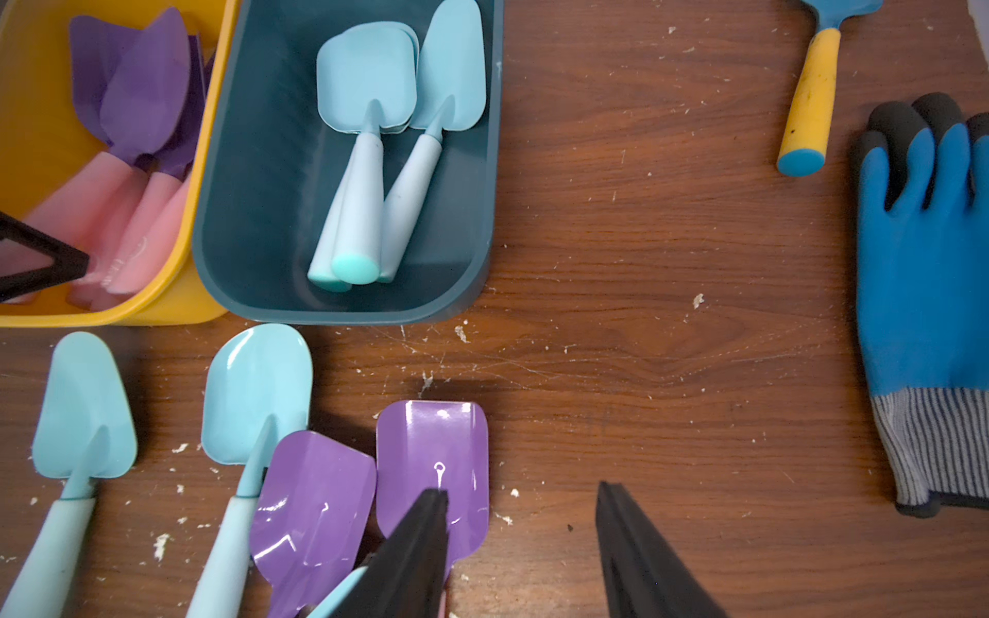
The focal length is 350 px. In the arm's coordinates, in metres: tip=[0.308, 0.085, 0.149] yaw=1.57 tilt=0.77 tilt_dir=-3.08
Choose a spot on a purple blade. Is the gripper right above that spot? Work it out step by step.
Purple blade: at (432, 443)
Where the gripper would land: (527, 462)
Error right in the image ~ -0.058 m
Error up in the image ~ 0.011 m
Image right, in the arm's axes = (cos(yaw), sin(yaw)) = (cos(1.57), sin(1.57)) = (0.001, 1.000)
Image up, in the arm's axes = (-sin(yaw), cos(yaw)) = (-1.000, 0.001)
Move = error right * image right + error up * image up = -0.058 * (0.001, 1.000) + 0.011 * (-1.000, 0.001) = (-0.011, -0.058) m
Target = tip + move = (0.308, 0.085) + (-0.011, -0.058) = (0.297, 0.027) m
Distance to move = sqrt((-0.011)**2 + (-0.058)**2) = 0.059 m
Lined up (within 0.02 m)? 0.059 >= 0.02, so no
